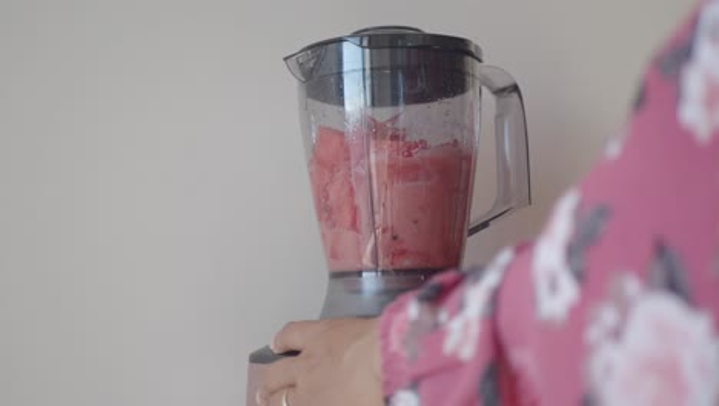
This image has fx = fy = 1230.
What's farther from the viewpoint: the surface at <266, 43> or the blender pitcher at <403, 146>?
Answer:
The surface at <266, 43>
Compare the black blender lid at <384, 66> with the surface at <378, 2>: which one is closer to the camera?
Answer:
The black blender lid at <384, 66>
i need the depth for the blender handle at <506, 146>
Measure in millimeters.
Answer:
1142 mm
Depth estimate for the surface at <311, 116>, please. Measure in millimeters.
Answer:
1100 mm
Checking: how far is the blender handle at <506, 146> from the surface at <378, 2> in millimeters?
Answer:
225 mm
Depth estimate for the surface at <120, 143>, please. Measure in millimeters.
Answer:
1172 mm
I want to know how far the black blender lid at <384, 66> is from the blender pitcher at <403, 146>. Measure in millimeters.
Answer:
70 mm
